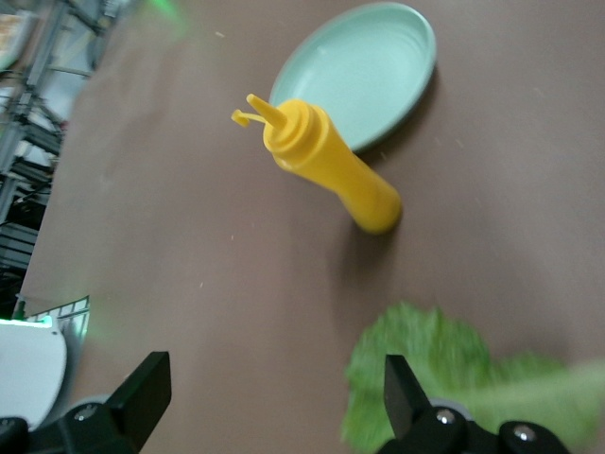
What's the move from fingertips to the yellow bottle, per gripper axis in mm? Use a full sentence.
Travel 12 millimetres to the right, 101 millimetres up and 50 millimetres forward.
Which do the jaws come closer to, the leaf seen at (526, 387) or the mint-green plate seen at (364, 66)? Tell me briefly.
That would be the leaf.
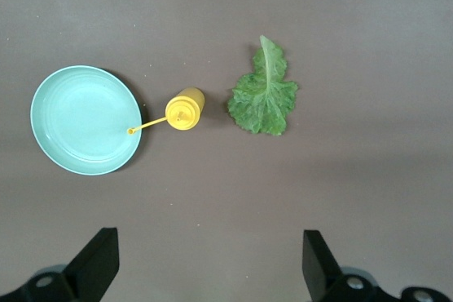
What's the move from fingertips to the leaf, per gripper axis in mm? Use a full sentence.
Travel 62 millimetres to the right, 49 millimetres up and 394 millimetres forward.
